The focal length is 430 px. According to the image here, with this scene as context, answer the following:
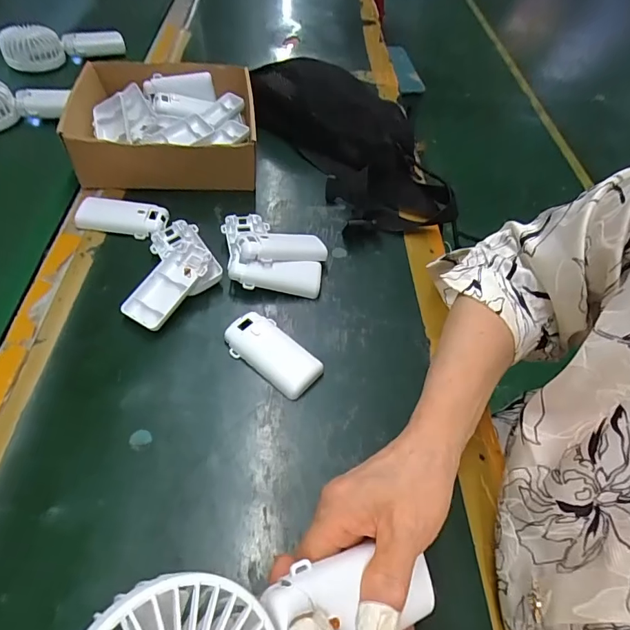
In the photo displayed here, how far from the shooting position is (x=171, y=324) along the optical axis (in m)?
0.41

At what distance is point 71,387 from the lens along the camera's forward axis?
0.36 meters

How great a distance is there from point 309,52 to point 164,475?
2.971ft

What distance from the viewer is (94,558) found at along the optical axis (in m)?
0.29

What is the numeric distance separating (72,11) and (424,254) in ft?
3.72

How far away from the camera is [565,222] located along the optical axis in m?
0.30

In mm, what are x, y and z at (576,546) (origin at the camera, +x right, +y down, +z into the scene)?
(145, 128, 236)

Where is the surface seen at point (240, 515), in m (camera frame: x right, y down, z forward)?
(-0.054, 0.147, 0.311)

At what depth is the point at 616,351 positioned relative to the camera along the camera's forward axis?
24.0 centimetres

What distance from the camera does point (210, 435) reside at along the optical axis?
343mm

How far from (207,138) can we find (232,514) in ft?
1.42

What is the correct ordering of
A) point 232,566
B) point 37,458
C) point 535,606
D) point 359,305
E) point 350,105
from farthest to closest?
point 350,105, point 359,305, point 37,458, point 232,566, point 535,606

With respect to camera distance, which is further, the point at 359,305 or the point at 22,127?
the point at 22,127

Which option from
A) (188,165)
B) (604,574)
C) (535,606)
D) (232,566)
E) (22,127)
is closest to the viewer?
(604,574)

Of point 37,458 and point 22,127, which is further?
point 22,127

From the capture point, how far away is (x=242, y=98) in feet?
1.86

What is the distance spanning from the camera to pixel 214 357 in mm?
394

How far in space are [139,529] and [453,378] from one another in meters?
0.24

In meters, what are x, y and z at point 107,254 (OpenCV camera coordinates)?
(-0.226, -0.066, 0.463)

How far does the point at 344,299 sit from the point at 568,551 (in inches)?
10.85

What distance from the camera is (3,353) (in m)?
0.37

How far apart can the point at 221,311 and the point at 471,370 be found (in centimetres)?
24.9

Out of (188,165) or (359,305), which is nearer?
(359,305)
